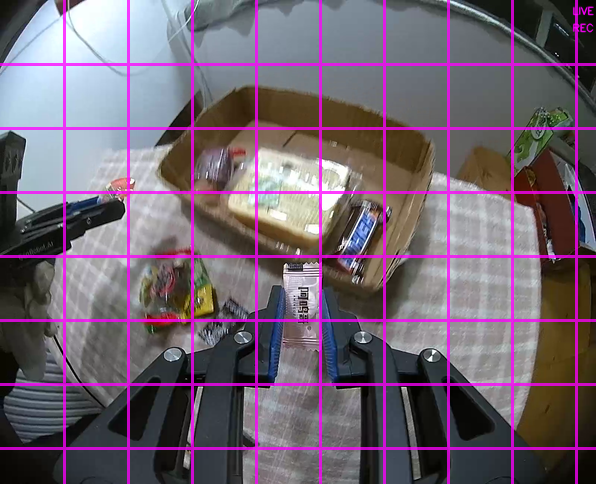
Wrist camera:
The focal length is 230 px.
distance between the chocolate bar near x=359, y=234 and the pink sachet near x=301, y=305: 105 mm
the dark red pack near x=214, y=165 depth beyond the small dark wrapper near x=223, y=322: 36 mm
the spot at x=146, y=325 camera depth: 204 mm
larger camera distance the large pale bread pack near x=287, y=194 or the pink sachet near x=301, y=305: the large pale bread pack
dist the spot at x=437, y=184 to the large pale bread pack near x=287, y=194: 178 mm
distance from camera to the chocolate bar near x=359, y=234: 192 mm
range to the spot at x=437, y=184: 232 mm
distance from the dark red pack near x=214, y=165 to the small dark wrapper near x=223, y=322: 161 mm
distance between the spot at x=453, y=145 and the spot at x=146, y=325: 879 mm
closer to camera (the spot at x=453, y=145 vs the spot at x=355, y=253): the spot at x=355, y=253
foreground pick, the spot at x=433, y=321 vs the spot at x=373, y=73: the spot at x=433, y=321
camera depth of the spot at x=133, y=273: 233 mm
